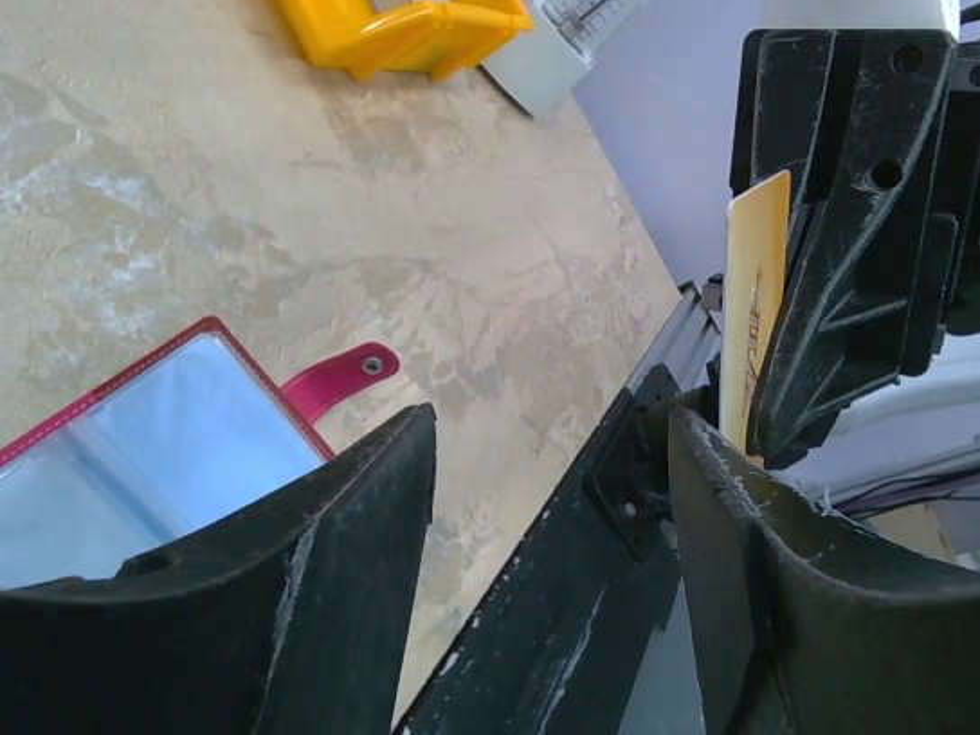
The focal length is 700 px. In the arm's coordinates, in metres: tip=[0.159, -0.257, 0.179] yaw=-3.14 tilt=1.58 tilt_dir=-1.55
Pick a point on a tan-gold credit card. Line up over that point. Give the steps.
Tan-gold credit card: at (759, 213)
Where the gripper would land: (140, 605)
Offset right in the image ≈ 0.004 m
Offset up in the image ≈ 0.035 m
Image right, in the arm's axes = (cos(yaw), sin(yaw)) = (cos(-3.14), sin(-3.14)) = (-1.000, -0.002)
Image up, in the arm's axes = (-sin(yaw), cos(yaw)) = (0.002, -1.000)
Move = offset right · image right + offset up · image up = 0.004 · (-1.000, -0.002) + 0.035 · (0.002, -1.000) = (-0.004, -0.035) m
New position = tip + move = (0.159, -0.257) + (-0.004, -0.035) = (0.155, -0.292) m
Distance to move = √((-0.004)² + (-0.035)²) = 0.035 m
Lined up before the move (within 0.02 m)? 0.035 ≥ 0.02, so no
